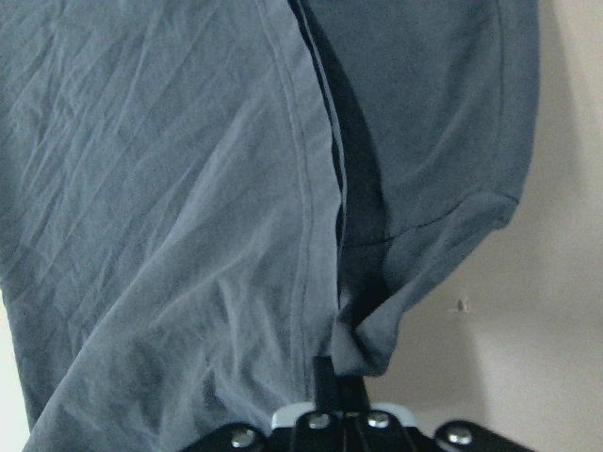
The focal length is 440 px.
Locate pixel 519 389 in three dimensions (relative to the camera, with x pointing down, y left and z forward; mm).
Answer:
(62, -81, 162)

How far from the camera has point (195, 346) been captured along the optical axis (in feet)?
0.682

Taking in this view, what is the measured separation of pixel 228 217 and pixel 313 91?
0.069m

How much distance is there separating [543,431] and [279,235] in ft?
0.407

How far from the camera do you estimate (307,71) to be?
7.72 inches

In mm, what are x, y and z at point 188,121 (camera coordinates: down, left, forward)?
(-55, 61, 232)

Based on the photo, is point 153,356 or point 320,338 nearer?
point 320,338

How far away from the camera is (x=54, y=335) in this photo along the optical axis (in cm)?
28.4

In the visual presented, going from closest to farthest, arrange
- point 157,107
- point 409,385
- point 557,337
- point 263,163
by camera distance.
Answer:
point 557,337 < point 409,385 < point 263,163 < point 157,107

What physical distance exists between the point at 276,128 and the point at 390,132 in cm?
5.3

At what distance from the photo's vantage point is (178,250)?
0.698 ft

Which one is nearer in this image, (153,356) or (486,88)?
(486,88)

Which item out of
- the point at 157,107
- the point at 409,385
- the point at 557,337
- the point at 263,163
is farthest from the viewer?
the point at 157,107

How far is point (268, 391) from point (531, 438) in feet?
0.326

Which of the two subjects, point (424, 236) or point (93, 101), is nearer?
point (424, 236)

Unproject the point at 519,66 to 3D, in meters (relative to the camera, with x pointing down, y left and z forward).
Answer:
(-0.057, -0.078, 0.156)

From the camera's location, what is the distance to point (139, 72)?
0.810 feet

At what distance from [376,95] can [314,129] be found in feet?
0.098

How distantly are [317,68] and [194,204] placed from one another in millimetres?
89

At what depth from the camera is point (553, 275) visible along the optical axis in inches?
6.35

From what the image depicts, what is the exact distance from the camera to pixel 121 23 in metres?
0.255

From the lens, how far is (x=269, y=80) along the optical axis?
20.7 cm

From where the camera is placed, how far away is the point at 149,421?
22.4 centimetres
